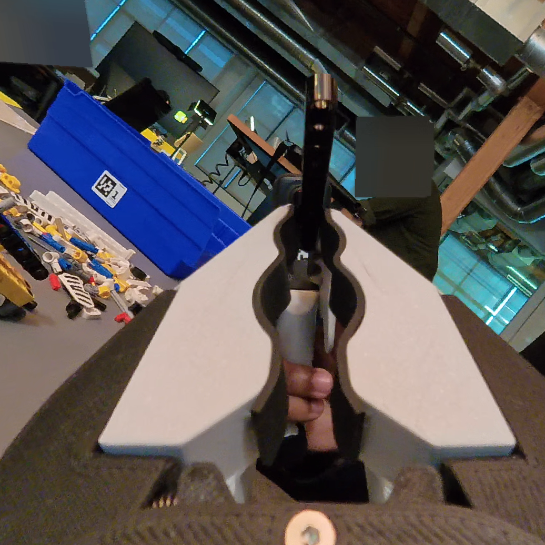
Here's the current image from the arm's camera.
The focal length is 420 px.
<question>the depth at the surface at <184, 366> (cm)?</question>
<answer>8.0 centimetres</answer>
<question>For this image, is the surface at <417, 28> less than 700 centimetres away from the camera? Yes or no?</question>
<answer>yes</answer>
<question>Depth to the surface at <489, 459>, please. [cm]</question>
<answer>6.1 centimetres</answer>
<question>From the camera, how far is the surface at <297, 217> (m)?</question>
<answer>0.128 metres</answer>
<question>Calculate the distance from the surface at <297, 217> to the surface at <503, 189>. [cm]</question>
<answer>446.8 centimetres</answer>
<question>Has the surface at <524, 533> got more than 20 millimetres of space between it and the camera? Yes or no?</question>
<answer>yes</answer>
